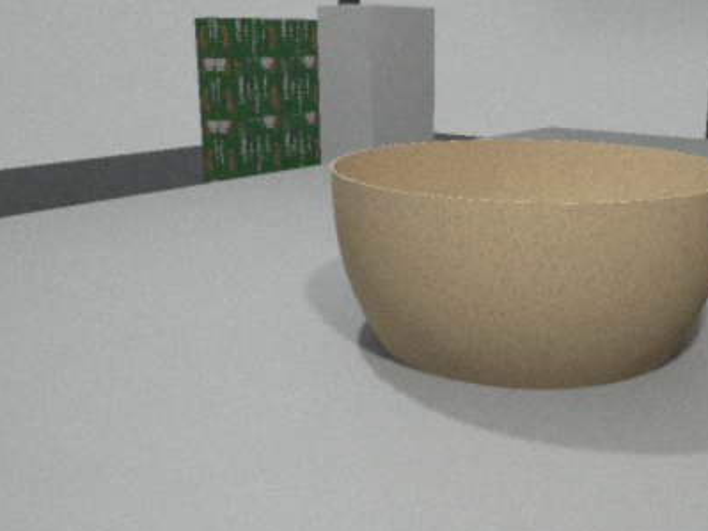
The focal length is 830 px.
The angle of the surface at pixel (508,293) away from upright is 11 degrees.
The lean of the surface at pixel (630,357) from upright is 26 degrees.
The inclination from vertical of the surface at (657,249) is 4 degrees.
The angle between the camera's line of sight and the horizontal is 16 degrees.
